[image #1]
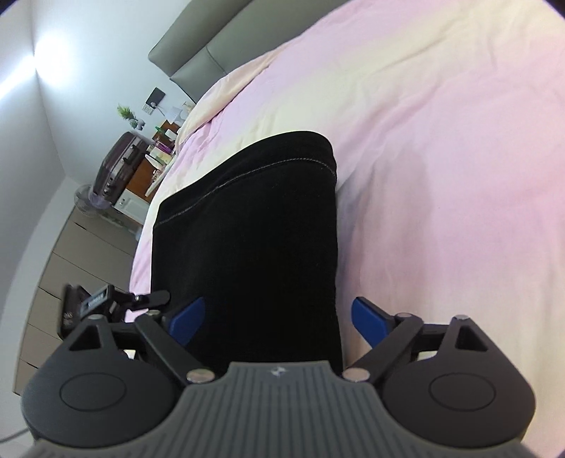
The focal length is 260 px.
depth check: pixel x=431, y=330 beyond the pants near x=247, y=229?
no

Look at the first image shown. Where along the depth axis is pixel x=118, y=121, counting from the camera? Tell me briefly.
Close to 1.722 m.

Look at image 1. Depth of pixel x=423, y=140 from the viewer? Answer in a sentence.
It's roughly 0.229 m from the lens.

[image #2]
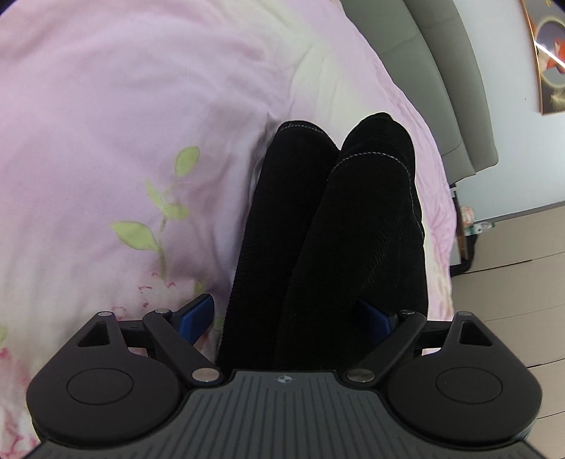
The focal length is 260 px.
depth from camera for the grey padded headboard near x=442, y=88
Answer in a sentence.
The camera is 0.933 m from the grey padded headboard near x=442, y=88.

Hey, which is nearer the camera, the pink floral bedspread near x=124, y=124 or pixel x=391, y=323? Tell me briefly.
Going with pixel x=391, y=323.

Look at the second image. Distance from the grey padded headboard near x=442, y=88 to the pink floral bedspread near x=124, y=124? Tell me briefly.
Close to 1.330 m.

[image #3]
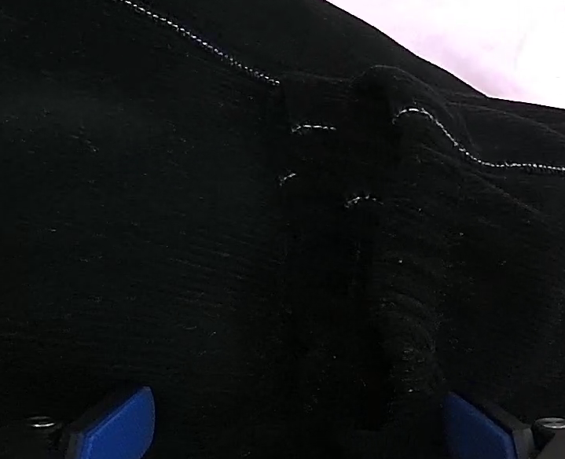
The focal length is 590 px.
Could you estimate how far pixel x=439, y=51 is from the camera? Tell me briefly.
0.341 m from the camera.

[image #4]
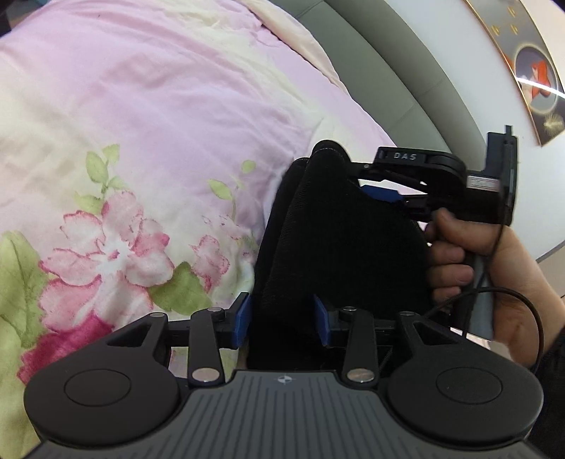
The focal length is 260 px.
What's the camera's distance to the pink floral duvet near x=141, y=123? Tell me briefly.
Close to 0.191 m.

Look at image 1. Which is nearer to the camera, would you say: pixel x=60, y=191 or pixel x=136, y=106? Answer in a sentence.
Pixel x=136, y=106 is closer.

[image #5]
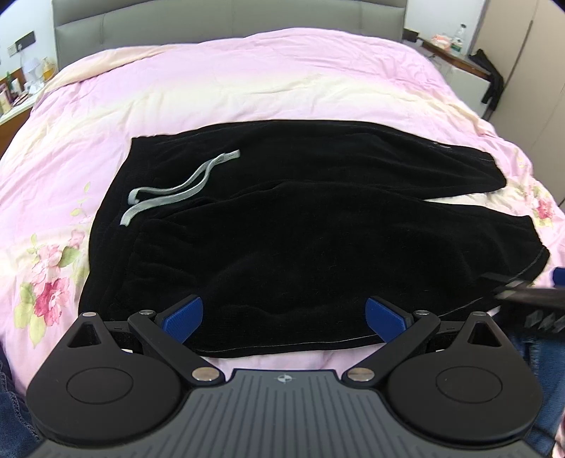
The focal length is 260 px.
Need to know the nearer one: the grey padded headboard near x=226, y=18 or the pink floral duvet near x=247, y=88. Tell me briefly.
The pink floral duvet, I think.

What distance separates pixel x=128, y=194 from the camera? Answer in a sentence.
It's roughly 0.358 m from the lens.

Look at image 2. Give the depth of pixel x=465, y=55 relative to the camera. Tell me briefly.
Depth: 0.776 m.

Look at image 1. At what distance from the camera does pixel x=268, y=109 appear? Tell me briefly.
0.517 m from the camera.

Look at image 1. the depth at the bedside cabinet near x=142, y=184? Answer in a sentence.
It's roughly 1.784 m from the lens.

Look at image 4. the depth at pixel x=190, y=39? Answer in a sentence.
I'd say 0.300 m.

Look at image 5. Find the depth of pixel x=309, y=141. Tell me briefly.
Estimated at 0.479 m.

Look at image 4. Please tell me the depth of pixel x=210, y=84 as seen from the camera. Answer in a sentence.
I'd estimate 0.293 m.

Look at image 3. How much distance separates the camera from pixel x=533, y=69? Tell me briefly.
0.382 m from the camera.

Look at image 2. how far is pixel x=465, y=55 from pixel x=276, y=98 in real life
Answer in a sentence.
That's roughly 1.254 m.

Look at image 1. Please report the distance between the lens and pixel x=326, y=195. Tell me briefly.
About 0.227 m from the camera.

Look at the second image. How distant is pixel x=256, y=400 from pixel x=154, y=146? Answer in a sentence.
I'd say 0.137 m.

